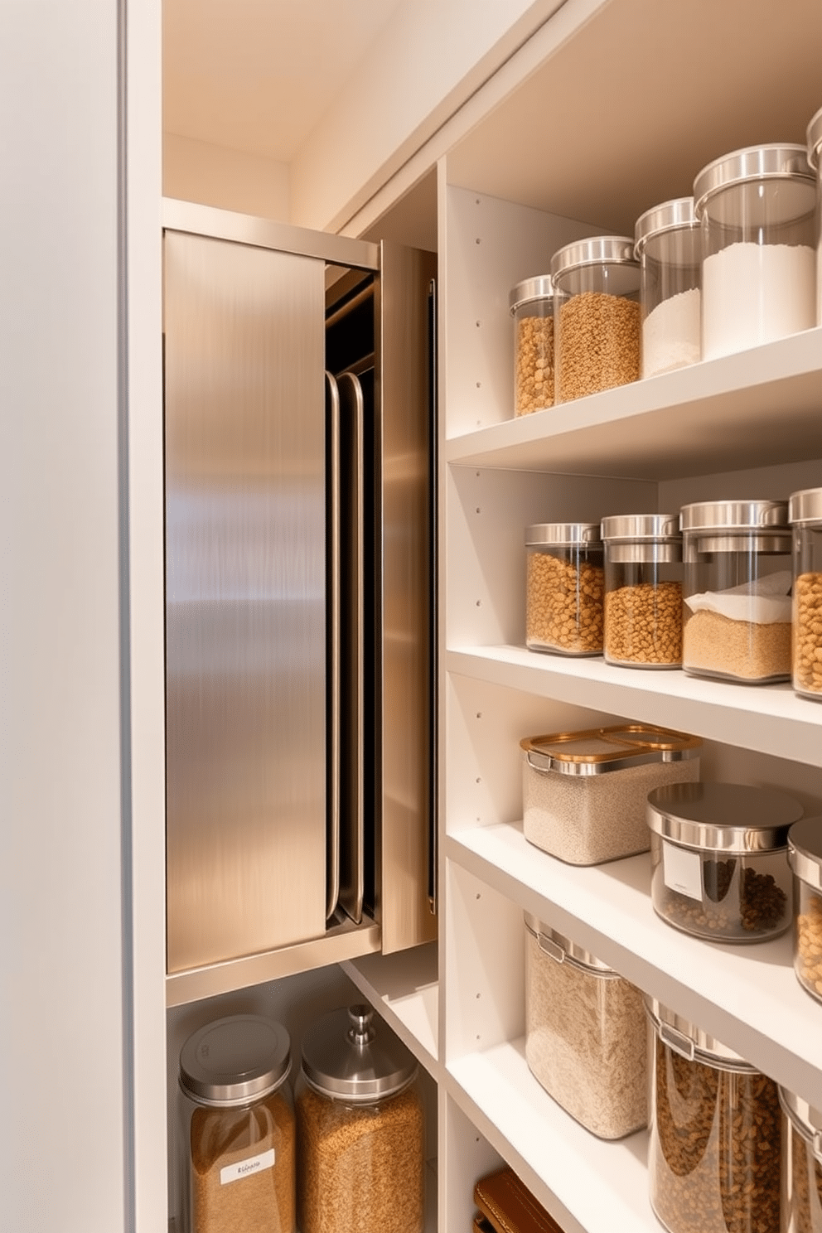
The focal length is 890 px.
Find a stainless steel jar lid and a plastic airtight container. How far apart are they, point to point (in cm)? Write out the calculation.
Stainless steel jar lid: at (722, 816), depth ≈ 89.9 cm
Plastic airtight container: at (584, 1033), depth ≈ 98.7 cm
Gap across the image ≈ 28.6 cm
Depth gap = 98.7 − 89.9 = 8.8 cm
Total distance = √(gap across the image² + depth gap²) = √(28.6² + 8.8²) = 29.9 cm
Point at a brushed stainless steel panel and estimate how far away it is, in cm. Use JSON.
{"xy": [245, 596], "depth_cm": 107.6}
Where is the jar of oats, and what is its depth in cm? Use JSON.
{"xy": [596, 316], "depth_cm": 93.8}
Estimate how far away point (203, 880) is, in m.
1.07
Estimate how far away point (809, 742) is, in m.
0.66
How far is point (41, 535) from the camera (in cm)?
49.8
